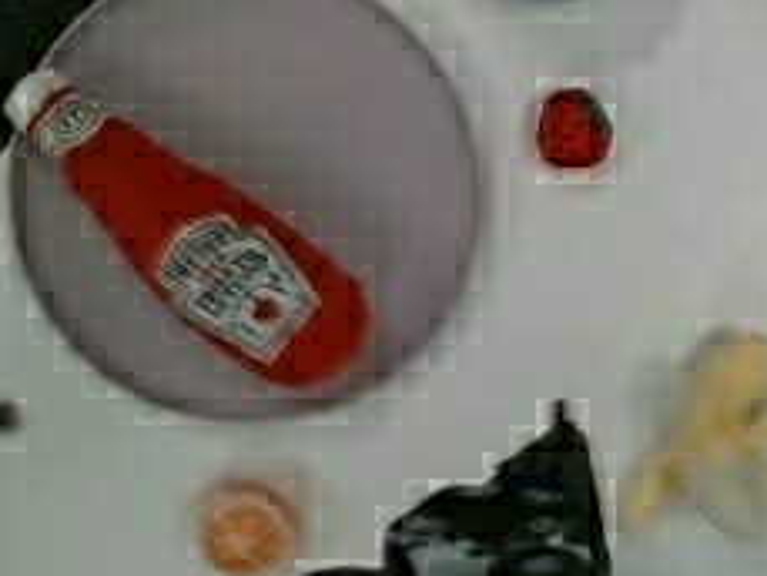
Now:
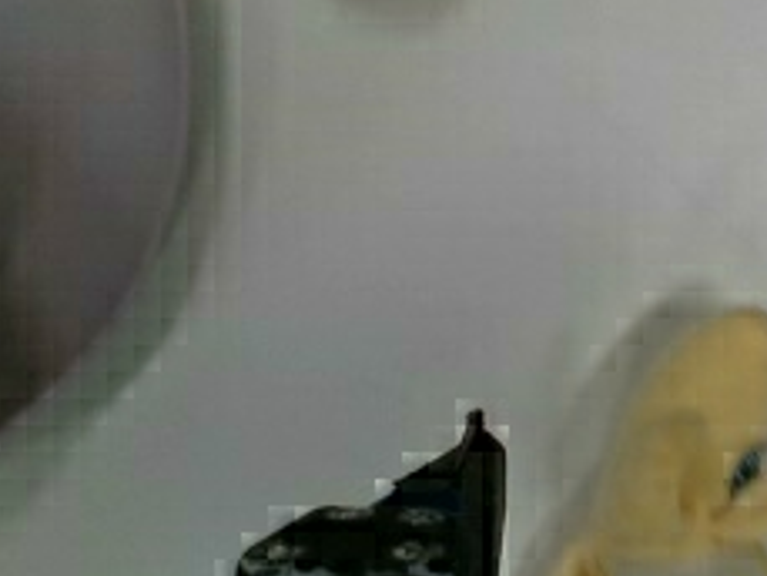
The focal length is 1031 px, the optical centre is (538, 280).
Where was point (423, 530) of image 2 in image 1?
on the gripper
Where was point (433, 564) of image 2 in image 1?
on the gripper
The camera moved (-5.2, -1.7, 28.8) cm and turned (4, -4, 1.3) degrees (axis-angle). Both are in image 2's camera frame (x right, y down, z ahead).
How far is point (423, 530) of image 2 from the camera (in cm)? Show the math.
In image 1: it moves with the camera, so can't triangulate
Estimated depth: about 12.2 cm
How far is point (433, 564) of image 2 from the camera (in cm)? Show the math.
In image 1: it moves with the camera, so can't triangulate
Estimated depth: about 11.2 cm
